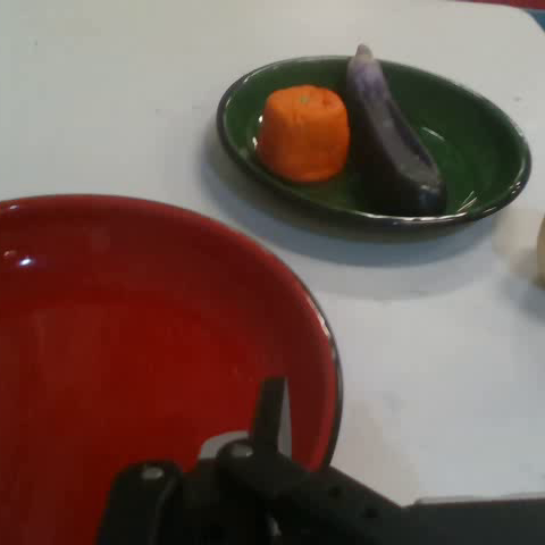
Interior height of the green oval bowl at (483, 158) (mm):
29
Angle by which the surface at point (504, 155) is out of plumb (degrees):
35
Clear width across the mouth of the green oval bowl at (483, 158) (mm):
209
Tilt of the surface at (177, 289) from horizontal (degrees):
24
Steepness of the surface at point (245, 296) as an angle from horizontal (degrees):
49
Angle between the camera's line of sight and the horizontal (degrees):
42
